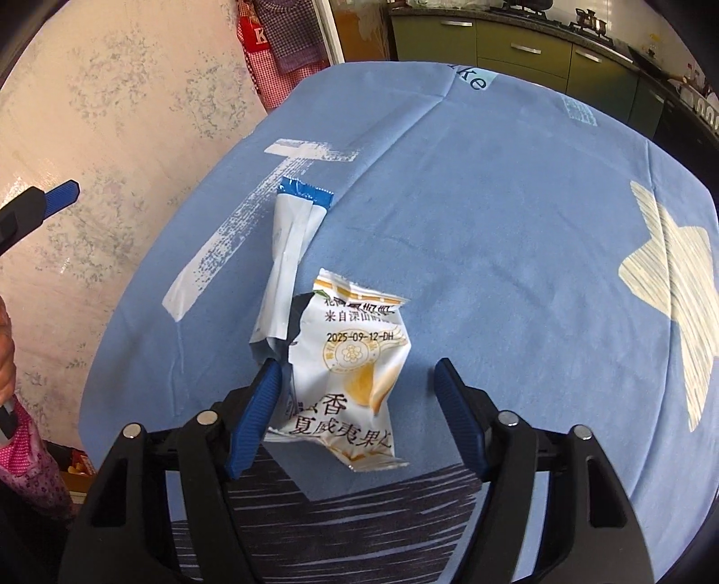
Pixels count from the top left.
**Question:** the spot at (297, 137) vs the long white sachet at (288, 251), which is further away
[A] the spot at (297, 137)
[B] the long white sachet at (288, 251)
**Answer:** A

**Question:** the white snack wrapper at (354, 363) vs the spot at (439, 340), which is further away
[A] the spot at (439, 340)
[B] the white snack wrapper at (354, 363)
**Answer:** A

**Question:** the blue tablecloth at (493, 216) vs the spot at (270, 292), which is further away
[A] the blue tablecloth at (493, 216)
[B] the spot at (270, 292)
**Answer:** A

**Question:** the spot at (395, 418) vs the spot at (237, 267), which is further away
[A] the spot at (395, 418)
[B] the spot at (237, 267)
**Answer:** B

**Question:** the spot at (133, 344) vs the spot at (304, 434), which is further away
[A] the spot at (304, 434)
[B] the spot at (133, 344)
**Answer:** B

